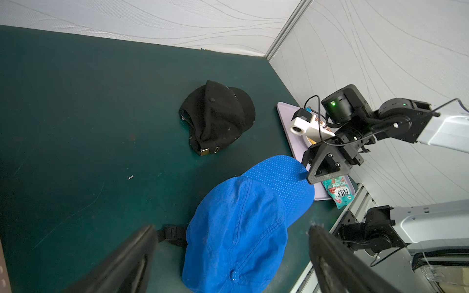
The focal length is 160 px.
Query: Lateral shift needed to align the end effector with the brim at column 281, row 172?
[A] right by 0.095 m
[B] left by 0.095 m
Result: A
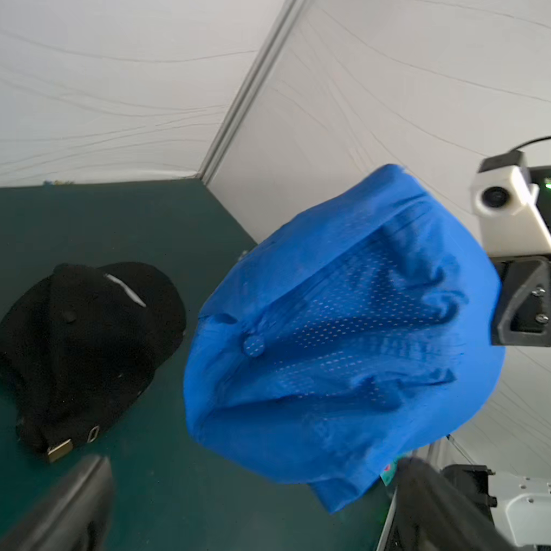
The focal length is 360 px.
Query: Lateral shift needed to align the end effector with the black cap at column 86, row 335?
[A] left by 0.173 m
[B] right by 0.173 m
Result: A
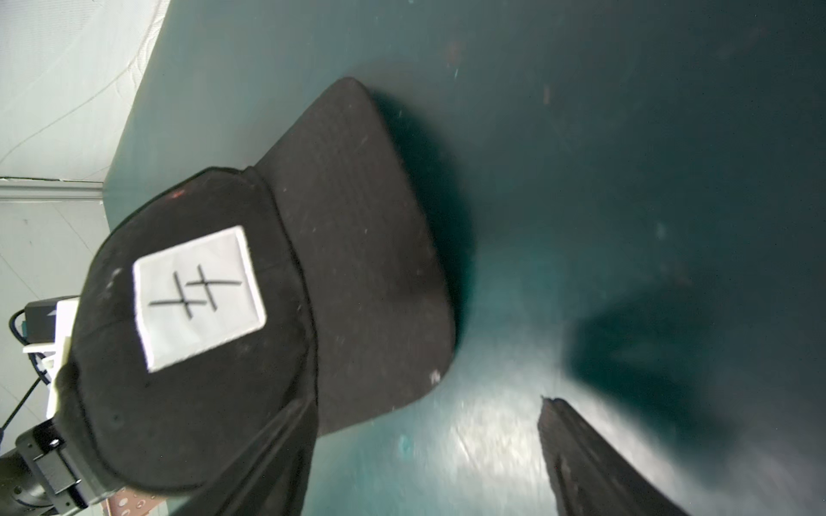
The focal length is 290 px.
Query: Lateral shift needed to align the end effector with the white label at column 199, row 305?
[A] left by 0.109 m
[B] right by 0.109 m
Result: A
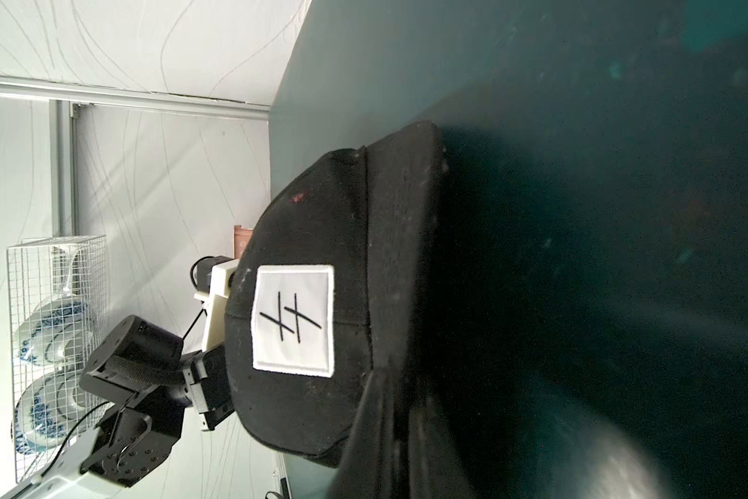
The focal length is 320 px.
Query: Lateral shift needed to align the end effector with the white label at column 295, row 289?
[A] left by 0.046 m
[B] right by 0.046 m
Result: A
